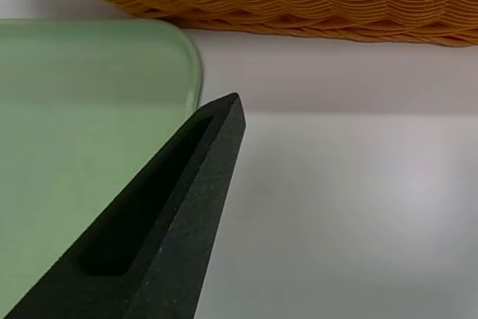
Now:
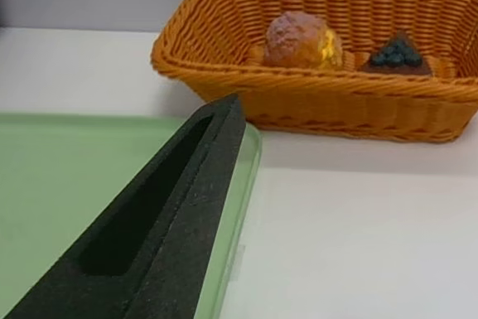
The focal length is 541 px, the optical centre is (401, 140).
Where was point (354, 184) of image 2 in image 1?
[372, 137]
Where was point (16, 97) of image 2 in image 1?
out of view
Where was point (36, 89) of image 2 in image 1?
out of view
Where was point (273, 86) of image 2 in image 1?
out of view
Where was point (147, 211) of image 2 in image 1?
on the gripper
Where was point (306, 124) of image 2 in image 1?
[279, 21]
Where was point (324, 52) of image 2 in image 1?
out of view
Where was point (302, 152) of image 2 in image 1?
[278, 72]
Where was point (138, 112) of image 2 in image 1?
out of view
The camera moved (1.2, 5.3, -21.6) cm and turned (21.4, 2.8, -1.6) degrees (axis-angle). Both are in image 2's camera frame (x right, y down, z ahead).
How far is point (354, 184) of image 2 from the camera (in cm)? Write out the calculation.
In image 1: (372, 137)
Lens distortion: small
With the camera's turn undone = (372, 137) rotated by (-21.4, -2.8, 1.6) degrees = (339, 348)
Parallax in y = 348 − 184 = 164 px
Pixels from centre = 348 − 140 = 208 px
Depth = (focal length × move down − pixels from centre × move ahead) ÷ parallax = (541 × 5.3 − 208 × (-21.6)) ÷ 164 = (2867.3 − (-4492.8)) ÷ 164 = 7360.1 ÷ 164 = 44.9 cm
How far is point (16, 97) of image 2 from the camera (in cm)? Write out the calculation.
In image 1: out of view, so can't triangulate
Estimated depth ≈ 51.1 cm
